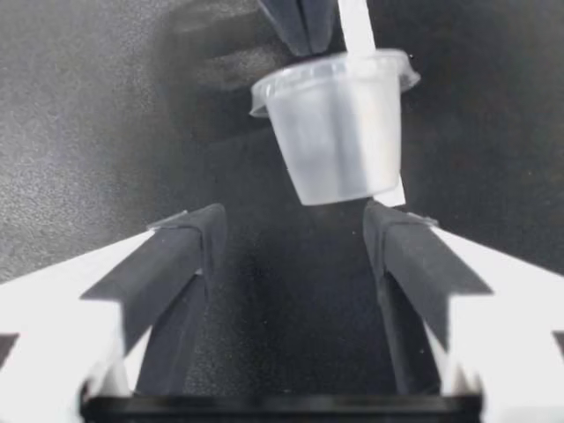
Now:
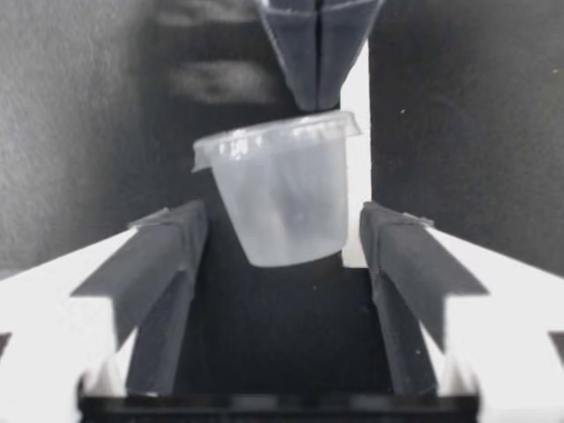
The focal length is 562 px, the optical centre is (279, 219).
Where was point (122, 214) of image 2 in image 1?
[166, 203]
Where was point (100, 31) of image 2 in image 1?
[128, 51]
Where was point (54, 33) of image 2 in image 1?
[90, 63]
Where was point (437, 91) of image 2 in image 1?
[442, 27]
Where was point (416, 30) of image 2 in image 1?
out of view
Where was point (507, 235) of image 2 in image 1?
[541, 145]
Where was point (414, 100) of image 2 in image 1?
[421, 40]
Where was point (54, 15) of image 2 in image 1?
[88, 48]
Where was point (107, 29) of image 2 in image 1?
[134, 48]
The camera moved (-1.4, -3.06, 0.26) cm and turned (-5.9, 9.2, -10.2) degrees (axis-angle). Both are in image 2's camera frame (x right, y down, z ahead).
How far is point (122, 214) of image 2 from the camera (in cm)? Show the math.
Match in image 1: (166, 203)
Lens distortion: small
Without the rotation = (166, 203) rotated by (5.9, -9.2, 10.2) degrees = (77, 113)
Disparity in y = 113 − 214 = -101 px
Pixels from centre = 113 − 219 = -106 px
Depth = (focal length × move down − pixels from centre × move ahead) / disparity = (562 × (-3.06) − (-106) × 0.26) / (-101) = (-1719.72 − (-27.56)) / (-101) = -1692.16 / (-101) = 16.8 cm
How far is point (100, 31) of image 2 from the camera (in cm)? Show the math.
Match in image 1: (128, 51)
Lens distortion: small
Without the rotation = (128, 51) rotated by (5.9, -9.2, 10.2) degrees = (60, -61)
Disparity in y = -61 − 31 = -92 px
Pixels from centre = -61 − 219 = -280 px
Depth = (focal length × move down − pixels from centre × move ahead) / disparity = (562 × (-3.06) − (-280) × 0.26) / (-92) = (-1719.72 − (-72.8)) / (-92) = -1646.92 / (-92) = 17.9 cm
